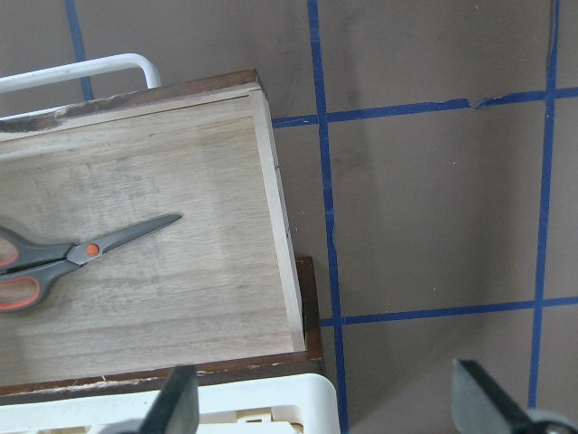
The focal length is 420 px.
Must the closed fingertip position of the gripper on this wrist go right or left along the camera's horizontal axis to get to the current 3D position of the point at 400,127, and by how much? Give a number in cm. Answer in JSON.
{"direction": "right", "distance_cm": 10.4}

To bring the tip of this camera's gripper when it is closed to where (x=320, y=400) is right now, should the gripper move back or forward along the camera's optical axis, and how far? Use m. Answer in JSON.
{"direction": "forward", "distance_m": 0.100}

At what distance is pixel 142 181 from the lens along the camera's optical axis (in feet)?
1.15

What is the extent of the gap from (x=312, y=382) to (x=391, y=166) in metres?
0.26

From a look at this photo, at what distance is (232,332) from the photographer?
366mm

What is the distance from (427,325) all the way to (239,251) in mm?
271

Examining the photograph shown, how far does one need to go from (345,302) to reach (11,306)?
1.101 ft

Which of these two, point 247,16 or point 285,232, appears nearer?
point 285,232

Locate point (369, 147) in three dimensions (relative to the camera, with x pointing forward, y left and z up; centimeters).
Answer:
(44.8, -8.5, 7.5)

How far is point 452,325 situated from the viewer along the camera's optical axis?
1.638 feet

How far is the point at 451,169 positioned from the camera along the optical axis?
17.78 inches

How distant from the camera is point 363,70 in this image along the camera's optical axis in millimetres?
428

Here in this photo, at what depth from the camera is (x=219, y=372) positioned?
282 millimetres

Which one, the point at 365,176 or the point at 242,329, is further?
the point at 365,176

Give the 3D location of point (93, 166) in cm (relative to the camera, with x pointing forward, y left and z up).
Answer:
(35.1, 16.5, 4.3)

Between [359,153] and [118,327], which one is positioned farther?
[359,153]

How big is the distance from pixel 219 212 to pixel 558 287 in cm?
40.2

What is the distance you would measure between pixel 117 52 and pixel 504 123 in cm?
40.7

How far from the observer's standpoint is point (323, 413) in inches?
9.98

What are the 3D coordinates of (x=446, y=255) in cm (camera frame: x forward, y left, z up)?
(47.7, -17.8, -4.2)

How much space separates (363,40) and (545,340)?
40.9 centimetres

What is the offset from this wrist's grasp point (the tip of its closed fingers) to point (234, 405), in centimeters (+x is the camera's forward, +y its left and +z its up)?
(10.0, 4.7, -5.8)

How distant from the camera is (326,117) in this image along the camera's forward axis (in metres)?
0.44

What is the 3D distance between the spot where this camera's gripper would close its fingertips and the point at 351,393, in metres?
0.41

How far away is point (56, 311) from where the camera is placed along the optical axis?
14.47 inches
